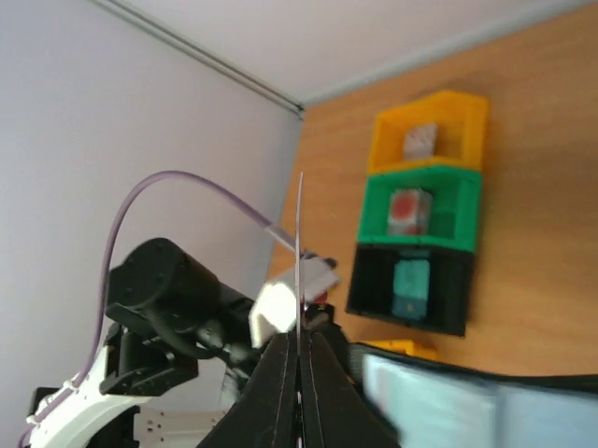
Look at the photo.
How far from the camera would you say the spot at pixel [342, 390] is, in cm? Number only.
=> 6.3
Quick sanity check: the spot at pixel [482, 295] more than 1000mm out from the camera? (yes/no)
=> No
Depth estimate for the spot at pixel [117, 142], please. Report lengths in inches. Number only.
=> 31.5
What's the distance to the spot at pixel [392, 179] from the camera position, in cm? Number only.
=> 61.7
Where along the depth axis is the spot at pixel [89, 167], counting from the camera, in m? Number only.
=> 0.770
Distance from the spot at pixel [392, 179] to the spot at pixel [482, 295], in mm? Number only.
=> 226
